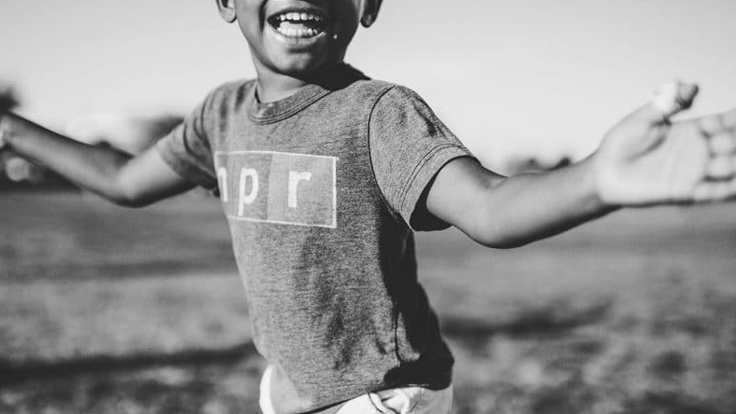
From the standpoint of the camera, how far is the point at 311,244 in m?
1.82

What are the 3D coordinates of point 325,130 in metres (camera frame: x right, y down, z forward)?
(-0.11, -0.19, 1.80)

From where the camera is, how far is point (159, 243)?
1504 cm

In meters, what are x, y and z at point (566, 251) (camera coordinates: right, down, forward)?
(4.26, 0.95, 16.16)

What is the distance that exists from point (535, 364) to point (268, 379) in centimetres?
391

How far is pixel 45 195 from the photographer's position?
3702 cm

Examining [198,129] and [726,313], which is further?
[726,313]

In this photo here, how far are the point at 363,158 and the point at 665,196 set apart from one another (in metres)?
0.75

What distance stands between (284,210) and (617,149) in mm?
918

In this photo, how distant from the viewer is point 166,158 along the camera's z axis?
2.54 meters

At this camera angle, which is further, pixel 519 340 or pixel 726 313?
pixel 726 313

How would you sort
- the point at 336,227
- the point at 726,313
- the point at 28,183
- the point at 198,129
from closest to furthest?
1. the point at 336,227
2. the point at 198,129
3. the point at 726,313
4. the point at 28,183

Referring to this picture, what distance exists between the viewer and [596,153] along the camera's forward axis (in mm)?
1218

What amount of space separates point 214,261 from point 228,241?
174 inches

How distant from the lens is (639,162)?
1.17 meters

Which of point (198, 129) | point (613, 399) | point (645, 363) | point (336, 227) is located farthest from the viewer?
point (645, 363)

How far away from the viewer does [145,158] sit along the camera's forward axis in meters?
2.63

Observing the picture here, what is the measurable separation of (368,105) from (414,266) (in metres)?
0.47

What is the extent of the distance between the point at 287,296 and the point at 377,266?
0.26m

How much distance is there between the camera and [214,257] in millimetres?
12836

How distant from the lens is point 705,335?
275 inches

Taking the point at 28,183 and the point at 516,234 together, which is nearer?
the point at 516,234

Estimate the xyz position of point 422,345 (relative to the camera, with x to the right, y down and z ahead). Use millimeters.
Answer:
(141, 364, 1957)
